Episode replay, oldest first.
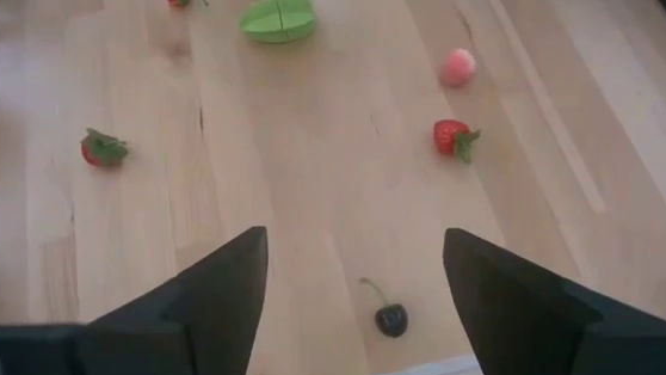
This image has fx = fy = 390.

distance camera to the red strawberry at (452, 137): 0.340 m.
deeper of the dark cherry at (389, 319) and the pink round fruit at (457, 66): The pink round fruit.
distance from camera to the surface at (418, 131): 0.370 m.
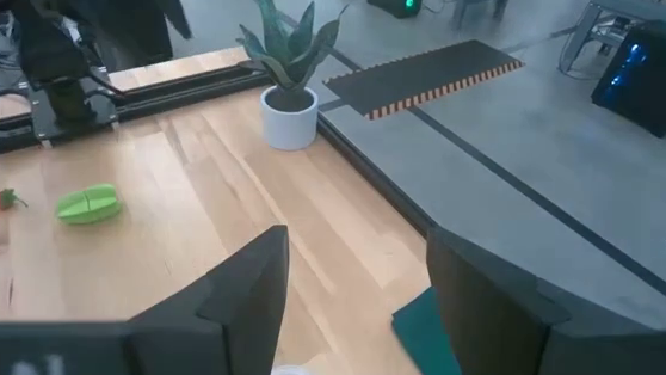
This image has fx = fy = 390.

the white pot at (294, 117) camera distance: 0.623 m.
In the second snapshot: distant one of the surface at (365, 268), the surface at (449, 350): The surface at (365, 268).
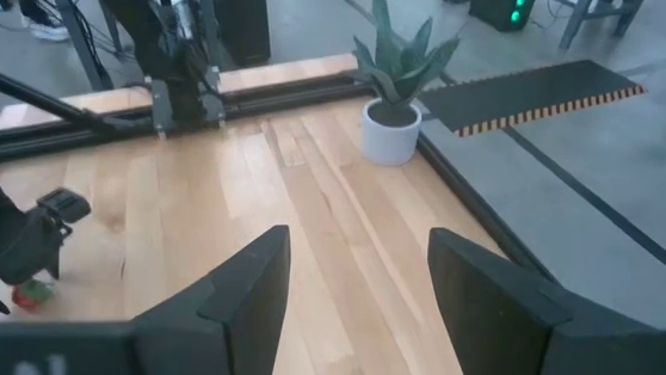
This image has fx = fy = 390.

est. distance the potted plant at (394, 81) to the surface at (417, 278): 0.273 m.
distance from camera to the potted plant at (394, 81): 0.554 m.
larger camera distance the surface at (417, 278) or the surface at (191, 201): The surface at (191, 201).
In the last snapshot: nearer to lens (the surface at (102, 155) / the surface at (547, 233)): The surface at (102, 155).
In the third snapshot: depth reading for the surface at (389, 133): 0.611 m.
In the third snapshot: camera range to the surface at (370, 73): 0.549 m.
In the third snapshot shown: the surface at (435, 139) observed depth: 2.203 m.
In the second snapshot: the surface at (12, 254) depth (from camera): 0.479 m.
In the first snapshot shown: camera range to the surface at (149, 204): 0.364 m.
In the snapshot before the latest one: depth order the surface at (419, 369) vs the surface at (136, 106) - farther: The surface at (136, 106).
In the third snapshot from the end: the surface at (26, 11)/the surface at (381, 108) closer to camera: The surface at (381, 108).
